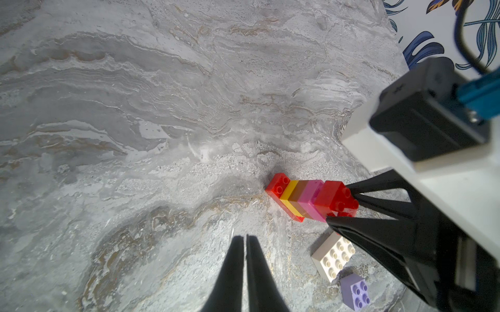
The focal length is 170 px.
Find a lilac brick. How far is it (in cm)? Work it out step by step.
Position in the image: (353, 284)
Endpoints: (342, 294), (367, 289)
Size in pixels = sqrt((367 - 342)**2 + (294 - 289)**2) = 25 px
True size ~ 3.7 cm
Depth = focal length * true size / size in pixels = 170 * 3.7 / 25 = 25.2 cm
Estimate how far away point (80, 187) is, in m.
0.177
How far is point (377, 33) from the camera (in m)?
0.442
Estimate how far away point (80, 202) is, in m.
0.175
